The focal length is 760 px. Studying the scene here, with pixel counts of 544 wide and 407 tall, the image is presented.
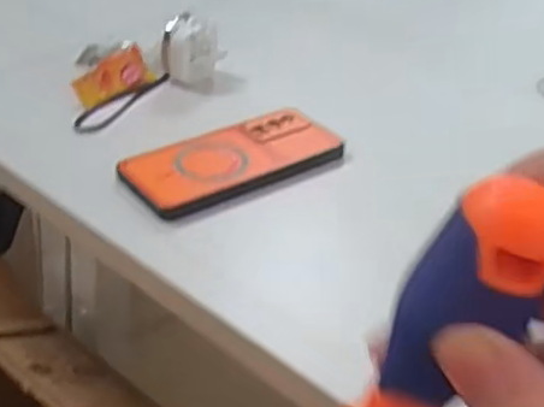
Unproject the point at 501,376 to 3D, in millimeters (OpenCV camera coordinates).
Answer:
(53, 40, 174)

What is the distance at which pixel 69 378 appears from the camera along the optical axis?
2.324 ft

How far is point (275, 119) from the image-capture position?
2.017 feet

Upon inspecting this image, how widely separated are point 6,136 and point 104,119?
59.9cm

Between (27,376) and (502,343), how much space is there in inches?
23.63

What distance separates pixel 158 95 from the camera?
679mm

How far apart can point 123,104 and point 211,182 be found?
165mm

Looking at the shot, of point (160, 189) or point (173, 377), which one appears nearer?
point (160, 189)

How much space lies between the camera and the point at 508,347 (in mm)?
175

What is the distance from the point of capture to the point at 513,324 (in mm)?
187

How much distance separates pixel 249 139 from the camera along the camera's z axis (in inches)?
23.25

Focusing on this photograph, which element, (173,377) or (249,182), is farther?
(173,377)

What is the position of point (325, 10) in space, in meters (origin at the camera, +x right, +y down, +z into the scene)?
(0.069, -0.248, 0.980)

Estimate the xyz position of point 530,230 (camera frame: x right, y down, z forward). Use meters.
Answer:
(0.060, 0.006, 0.176)

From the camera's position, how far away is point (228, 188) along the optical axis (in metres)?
0.538

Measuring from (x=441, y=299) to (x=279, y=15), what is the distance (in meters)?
0.823

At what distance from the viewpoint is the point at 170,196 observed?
1.718 feet

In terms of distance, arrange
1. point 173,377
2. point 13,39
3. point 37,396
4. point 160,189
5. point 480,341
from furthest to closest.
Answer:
1. point 13,39
2. point 173,377
3. point 37,396
4. point 160,189
5. point 480,341

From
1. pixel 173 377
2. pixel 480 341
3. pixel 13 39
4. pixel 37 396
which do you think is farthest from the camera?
pixel 13 39

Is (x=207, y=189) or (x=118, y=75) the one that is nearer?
(x=207, y=189)

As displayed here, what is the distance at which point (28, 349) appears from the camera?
2.401 ft

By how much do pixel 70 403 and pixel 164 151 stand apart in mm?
257

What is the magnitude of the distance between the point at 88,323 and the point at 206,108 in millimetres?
361
